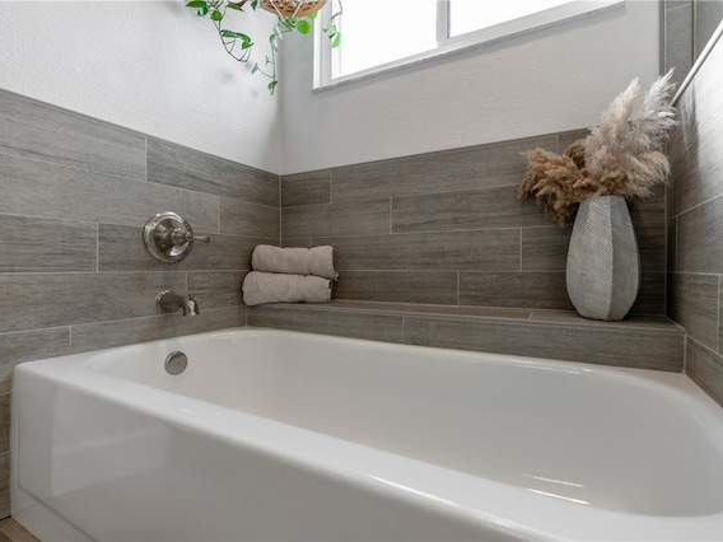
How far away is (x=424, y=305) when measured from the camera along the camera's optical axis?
59.6 inches

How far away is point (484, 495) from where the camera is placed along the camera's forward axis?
1.33 feet

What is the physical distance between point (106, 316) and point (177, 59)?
3.08ft

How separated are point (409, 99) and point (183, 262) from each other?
111 centimetres

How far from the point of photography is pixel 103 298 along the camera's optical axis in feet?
3.95

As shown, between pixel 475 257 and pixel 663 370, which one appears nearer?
pixel 663 370

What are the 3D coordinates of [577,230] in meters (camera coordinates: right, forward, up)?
(0.66, 1.12, 0.12)

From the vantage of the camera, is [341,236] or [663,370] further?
[341,236]

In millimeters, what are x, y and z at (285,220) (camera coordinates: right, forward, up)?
(-374, 1915, 252)

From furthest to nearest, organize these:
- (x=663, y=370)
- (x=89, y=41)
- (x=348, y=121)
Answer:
(x=348, y=121), (x=89, y=41), (x=663, y=370)

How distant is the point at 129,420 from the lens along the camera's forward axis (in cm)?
69

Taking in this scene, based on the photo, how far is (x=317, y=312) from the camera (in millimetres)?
1448

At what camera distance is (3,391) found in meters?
1.01

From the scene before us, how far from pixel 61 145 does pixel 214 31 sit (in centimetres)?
79

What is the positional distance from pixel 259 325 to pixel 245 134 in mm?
845

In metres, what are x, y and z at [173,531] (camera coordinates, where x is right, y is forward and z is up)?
(-0.30, 0.62, -0.42)

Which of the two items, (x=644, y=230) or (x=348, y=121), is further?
(x=348, y=121)

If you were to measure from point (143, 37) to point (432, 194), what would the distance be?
3.74 ft

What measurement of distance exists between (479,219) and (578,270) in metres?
0.43

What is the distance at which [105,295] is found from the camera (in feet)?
3.96

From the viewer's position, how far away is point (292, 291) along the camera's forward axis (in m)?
1.59

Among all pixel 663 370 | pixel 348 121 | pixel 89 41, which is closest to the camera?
pixel 663 370

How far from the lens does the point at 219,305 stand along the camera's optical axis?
1575 mm
